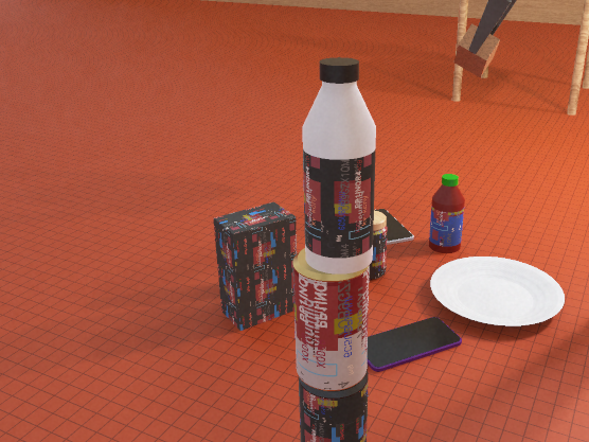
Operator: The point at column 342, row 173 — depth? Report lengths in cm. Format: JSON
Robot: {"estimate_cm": 48.5}
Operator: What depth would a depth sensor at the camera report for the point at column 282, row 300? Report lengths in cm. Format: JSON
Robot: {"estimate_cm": 101.7}
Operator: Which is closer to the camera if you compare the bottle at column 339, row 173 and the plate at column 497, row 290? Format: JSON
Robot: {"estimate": "bottle"}
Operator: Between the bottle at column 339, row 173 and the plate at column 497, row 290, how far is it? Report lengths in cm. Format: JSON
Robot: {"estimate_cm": 67.4}
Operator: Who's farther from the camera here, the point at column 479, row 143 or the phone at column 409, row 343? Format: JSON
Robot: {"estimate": "point at column 479, row 143"}
